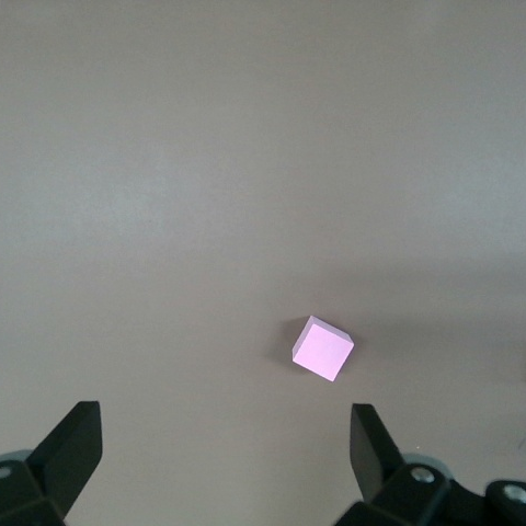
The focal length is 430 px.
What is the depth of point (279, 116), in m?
0.615
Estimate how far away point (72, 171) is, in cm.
63.3
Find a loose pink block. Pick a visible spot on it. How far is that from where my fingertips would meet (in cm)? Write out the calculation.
Where the fingertips would meet: pixel (225, 428), depth ≈ 16.4 cm
Loose pink block: pixel (323, 347), depth ≈ 57.9 cm
Forward = object depth - fingertip depth = 57.9 - 16.4 = 41.5 cm
Right of the fingertips ≈ 10.8 cm
Down from the fingertips ≈ 4.7 cm
Distance = sqrt(forward^2 + right^2 + down^2) = sqrt(41.5^2 + 10.8^2 + 4.7^2) = 43.1 cm
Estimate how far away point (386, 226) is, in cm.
62.1
